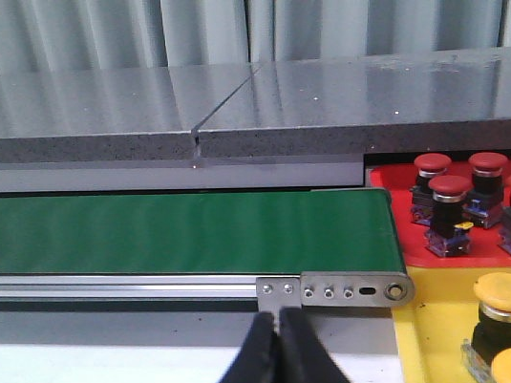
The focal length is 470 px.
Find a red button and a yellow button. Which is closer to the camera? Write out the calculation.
Red button: pixel (431, 161), depth ~ 50.3 cm
Yellow button: pixel (504, 291), depth ~ 29.5 cm
Compare the depths: 29.5 < 50.3
Closer: yellow button
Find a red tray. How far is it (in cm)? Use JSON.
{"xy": [396, 177], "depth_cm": 62.1}
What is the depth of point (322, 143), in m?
0.606
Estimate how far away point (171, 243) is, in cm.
40.1
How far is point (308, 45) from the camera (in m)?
1.215
